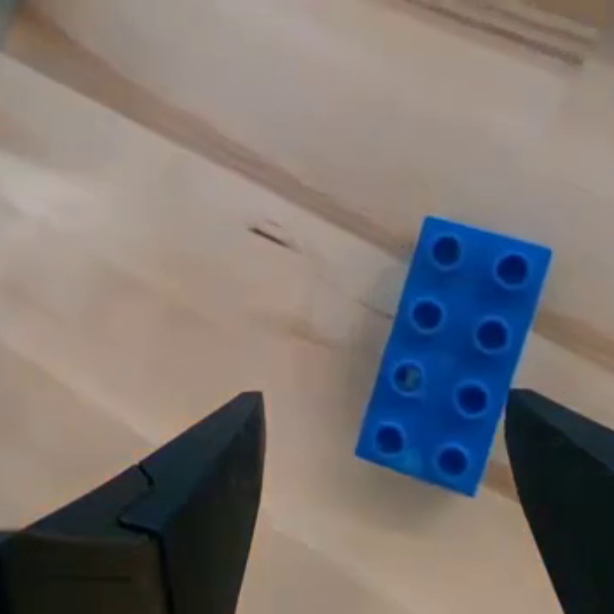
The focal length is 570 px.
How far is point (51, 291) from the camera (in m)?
0.190
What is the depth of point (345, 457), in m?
0.167
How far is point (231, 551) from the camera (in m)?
0.083
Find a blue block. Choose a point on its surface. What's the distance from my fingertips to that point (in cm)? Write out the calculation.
Where the fingertips would meet: at (393, 412), depth ≈ 10.9 cm
Blue block: at (476, 270), depth ≈ 13.7 cm
Forward = object depth − fingertip depth = 13.7 − 10.9 = 2.8 cm
Right of the fingertips ≈ 2.3 cm
Down from the fingertips ≈ -3.0 cm
Total distance = √(forward² + right² + down²) = √(2.8² + 2.3² + (-3.0)²) = 4.7 cm
